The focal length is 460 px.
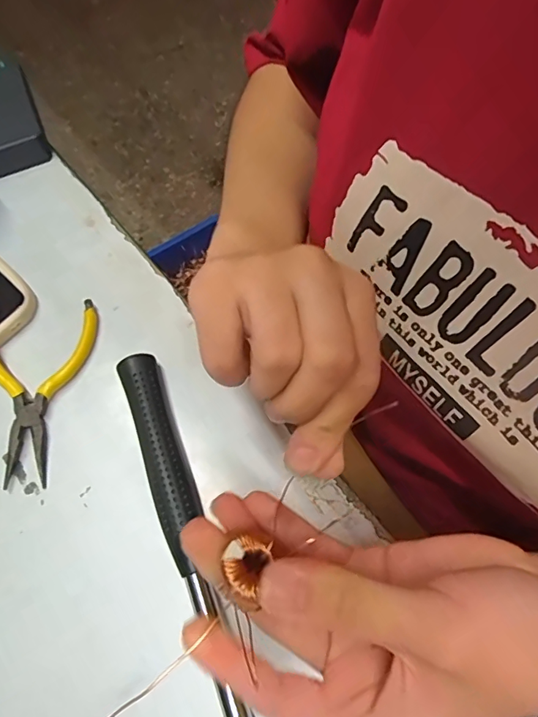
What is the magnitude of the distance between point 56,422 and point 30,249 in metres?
0.14

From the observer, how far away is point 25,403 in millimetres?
276

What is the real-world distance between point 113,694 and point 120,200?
123.0cm

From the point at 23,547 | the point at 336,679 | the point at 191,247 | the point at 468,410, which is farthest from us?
the point at 191,247

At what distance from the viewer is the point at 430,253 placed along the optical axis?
7.57 inches

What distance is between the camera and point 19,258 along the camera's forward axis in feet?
1.07

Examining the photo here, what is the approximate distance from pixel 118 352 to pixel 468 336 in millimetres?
208

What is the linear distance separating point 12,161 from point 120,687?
363mm

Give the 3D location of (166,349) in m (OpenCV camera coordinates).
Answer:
(-0.067, -0.005, 0.299)

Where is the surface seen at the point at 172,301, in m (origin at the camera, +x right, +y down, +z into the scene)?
(-0.066, -0.038, 0.317)

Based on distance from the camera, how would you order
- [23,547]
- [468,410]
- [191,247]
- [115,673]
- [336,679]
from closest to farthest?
[336,679] < [468,410] < [115,673] < [23,547] < [191,247]

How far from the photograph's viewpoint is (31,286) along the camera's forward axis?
0.31 meters

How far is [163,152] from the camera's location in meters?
1.33

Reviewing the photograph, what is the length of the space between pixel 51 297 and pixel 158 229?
97.9 cm

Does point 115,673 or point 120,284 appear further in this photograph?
point 120,284

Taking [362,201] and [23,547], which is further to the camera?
[23,547]

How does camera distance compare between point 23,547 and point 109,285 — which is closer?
point 23,547

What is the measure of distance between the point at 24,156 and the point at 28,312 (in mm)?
133

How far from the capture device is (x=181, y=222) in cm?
124.3

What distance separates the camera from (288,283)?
6.67 inches

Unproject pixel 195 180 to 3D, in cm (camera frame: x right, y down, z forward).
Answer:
(-19.9, -47.3, 129.0)

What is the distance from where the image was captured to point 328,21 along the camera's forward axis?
23.3 centimetres

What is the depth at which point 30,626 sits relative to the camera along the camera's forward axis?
0.23 meters
